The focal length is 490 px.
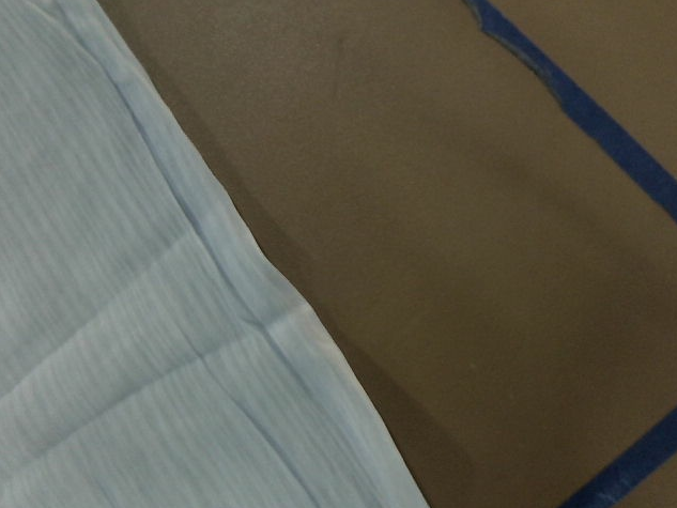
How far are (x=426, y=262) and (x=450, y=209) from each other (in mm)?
21

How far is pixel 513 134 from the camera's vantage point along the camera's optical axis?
0.17 metres

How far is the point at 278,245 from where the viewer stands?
181 millimetres

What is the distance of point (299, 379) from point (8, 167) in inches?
5.58

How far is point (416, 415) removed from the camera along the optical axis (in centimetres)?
16.8

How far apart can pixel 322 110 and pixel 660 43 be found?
119 mm

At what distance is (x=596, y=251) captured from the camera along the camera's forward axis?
165 mm

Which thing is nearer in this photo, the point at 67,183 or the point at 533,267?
the point at 533,267

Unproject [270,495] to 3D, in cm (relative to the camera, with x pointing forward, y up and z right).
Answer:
(17.1, -8.3, -2.4)

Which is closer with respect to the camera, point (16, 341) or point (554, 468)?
point (554, 468)

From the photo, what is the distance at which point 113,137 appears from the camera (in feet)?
0.63

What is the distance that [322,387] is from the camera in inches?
6.70

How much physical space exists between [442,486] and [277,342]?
0.07 meters

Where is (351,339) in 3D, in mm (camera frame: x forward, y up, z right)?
(174, -30, 5)

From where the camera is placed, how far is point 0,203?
191mm

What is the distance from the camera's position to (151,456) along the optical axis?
0.582 feet

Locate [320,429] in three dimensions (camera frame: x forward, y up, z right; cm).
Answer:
(17.0, -6.0, -0.6)

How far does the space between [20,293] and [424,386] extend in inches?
6.12

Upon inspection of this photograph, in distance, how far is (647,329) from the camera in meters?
0.16

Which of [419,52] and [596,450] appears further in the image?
[419,52]

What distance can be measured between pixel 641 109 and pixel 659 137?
1.1 centimetres
